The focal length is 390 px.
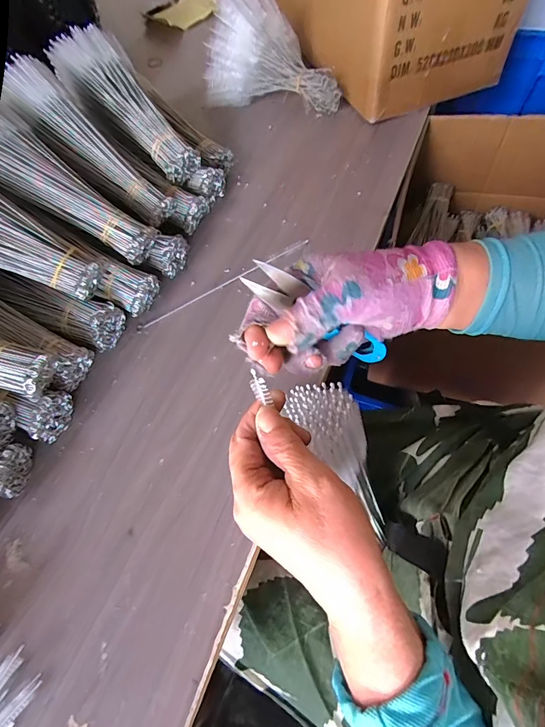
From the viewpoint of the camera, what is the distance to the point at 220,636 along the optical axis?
30.1 cm

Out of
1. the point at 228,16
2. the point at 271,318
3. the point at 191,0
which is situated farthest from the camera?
the point at 191,0

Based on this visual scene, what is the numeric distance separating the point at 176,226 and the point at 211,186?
75mm

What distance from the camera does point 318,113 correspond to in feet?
2.106

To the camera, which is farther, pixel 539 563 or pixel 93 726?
pixel 93 726

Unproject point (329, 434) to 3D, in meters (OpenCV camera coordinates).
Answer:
(0.042, 0.052, 0.284)

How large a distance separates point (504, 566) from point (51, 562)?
0.342 metres

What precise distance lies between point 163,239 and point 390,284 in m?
0.316

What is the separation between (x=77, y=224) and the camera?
43.5 centimetres

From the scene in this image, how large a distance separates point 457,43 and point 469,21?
2.6 cm

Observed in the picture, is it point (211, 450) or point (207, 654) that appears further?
point (211, 450)

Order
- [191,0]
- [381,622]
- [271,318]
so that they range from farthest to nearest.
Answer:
[191,0] → [271,318] → [381,622]

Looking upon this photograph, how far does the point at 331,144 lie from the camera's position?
0.595 meters

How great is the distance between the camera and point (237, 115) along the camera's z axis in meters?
0.676

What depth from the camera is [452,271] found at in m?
0.252

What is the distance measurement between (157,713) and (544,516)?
0.962 feet

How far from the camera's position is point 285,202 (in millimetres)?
538

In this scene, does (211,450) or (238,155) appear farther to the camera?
(238,155)

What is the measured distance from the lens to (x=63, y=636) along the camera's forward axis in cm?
30.2

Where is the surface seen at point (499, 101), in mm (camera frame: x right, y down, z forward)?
(404, -466, 690)

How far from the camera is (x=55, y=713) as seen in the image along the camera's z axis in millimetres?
279

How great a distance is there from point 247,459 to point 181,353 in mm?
235

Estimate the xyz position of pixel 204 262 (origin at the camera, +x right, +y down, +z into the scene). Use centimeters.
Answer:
(-8.6, -12.8, 49.2)
